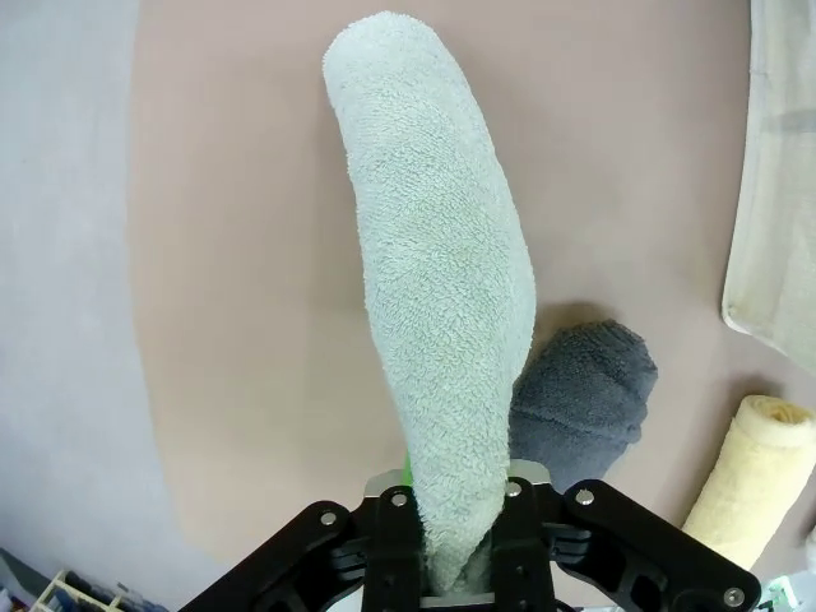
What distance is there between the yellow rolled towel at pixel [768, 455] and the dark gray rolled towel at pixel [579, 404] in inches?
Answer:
6.5 in
